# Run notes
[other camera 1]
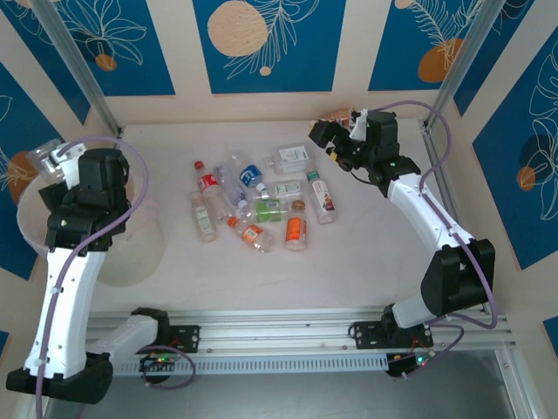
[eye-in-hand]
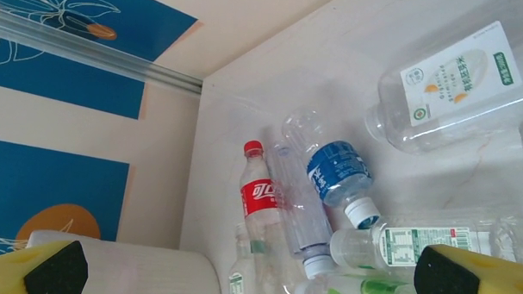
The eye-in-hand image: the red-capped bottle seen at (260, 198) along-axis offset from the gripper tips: 31 cm
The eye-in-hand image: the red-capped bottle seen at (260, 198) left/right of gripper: Right
